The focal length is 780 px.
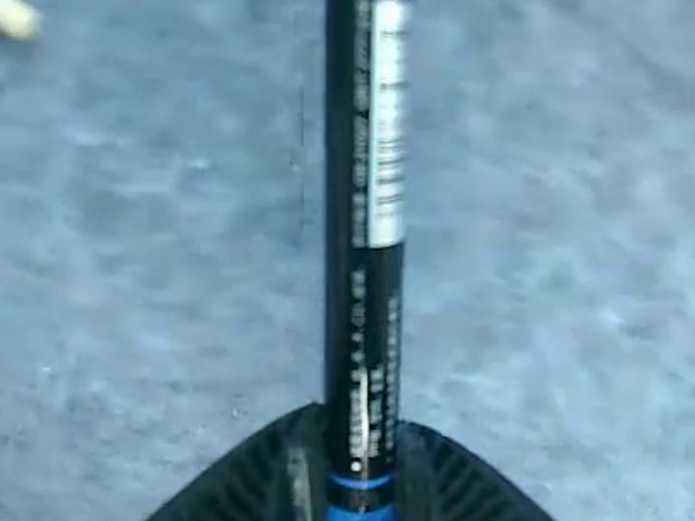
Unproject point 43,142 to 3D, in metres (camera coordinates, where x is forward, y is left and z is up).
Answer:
(0.146, 0.055, 0.021)

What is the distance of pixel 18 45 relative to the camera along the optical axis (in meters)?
0.14

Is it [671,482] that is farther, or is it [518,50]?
[671,482]

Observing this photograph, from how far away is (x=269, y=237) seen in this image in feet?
0.48

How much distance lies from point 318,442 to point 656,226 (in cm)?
7.3

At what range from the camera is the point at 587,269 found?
14.3 cm

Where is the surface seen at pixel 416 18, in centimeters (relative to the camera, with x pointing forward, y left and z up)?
(13.2, -1.2, 4.1)

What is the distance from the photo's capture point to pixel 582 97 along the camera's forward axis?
0.437 ft

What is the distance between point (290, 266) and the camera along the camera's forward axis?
0.485 ft

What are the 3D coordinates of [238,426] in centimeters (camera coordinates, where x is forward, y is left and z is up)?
(16.1, 2.2, -3.4)

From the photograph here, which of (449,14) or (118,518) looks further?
(118,518)

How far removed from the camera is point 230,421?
0.526ft

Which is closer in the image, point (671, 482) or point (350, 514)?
point (350, 514)

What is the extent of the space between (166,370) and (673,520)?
0.11 meters

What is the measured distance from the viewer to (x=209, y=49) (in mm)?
137

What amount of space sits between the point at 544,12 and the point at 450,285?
0.05m

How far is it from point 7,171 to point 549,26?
0.329 feet

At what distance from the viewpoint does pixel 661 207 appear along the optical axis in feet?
0.45

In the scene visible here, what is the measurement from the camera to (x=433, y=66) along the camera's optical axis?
0.440ft

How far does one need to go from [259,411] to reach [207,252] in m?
0.04
